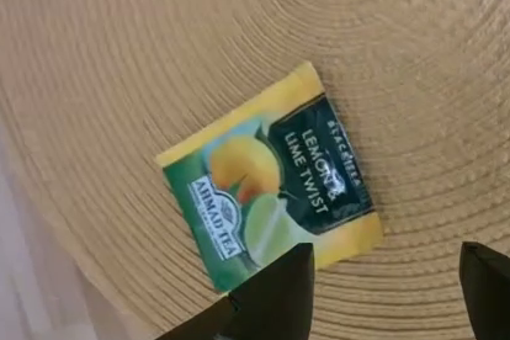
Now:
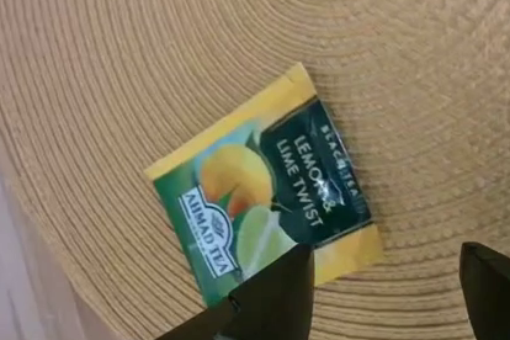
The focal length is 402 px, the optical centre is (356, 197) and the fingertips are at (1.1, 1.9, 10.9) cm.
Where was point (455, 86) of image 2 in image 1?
[451, 89]
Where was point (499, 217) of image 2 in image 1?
[488, 207]
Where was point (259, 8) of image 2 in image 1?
[269, 8]
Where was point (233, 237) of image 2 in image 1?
[241, 222]
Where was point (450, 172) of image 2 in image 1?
[444, 166]
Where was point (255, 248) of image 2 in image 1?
[262, 233]
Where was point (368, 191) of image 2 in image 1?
[369, 182]
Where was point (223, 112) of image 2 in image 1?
[233, 105]
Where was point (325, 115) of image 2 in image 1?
[331, 110]
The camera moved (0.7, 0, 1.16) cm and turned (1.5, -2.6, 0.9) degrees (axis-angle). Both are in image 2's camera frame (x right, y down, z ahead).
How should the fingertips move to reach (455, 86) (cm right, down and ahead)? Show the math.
In image 1: (451, 89)
Lens distortion: small
With the camera's turn undone = (451, 89) rotated by (-1.5, 2.6, -0.9) degrees = (468, 97)
Parallax in x = 468 − 455 = 13 px
Pixels from centre = 468 − 356 = 112 px
Depth = (focal length × move right − pixels from centre × move ahead) ÷ parallax = (402 × 0.7 − 112 × 1.16) ÷ 13 = (281.4 − 129.92) ÷ 13 = 151.48 ÷ 13 = 11.7 cm
Right of the camera = (x − centre x) × depth ÷ focal length = (455 − 356) × 11.7 ÷ 402 = 2.9 cm
Down from the camera = (y − centre y) × depth ÷ focal length = (86 − 197) × 11.7 ÷ 402 = -3.2 cm
Offset = (right, down, depth) − fingertips = (2.9, -3.2, 11.7) − (1.1, 1.9, 10.9) = (1.8, -5.1, 0.8) cm
Between the fingers? no
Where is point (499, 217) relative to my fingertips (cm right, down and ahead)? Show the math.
In image 1: (488, 207)
Lens distortion: small
With the camera's turn undone = (488, 207) rotated by (-1.5, 2.6, -0.9) degrees = (509, 216)
Parallax in x = 509 − 499 = 10 px
Pixels from centre = 509 − 356 = 153 px
Depth = (focal length × move right − pixels from centre × move ahead) ÷ parallax = (402 × 0.7 − 153 × 1.16) ÷ 10 = (281.4 − 177.48) ÷ 10 = 103.92 ÷ 10 = 10.4 cm
Right of the camera = (x − centre x) × depth ÷ focal length = (499 − 356) × 10.4 ÷ 402 = 3.7 cm
Down from the camera = (y − centre y) × depth ÷ focal length = (217 − 197) × 10.4 ÷ 402 = 0.5 cm
Offset = (right, down, depth) − fingertips = (3.7, 0.5, 10.4) − (1.1, 1.9, 10.9) = (2.6, -1.4, -0.5) cm
Between the fingers? maybe
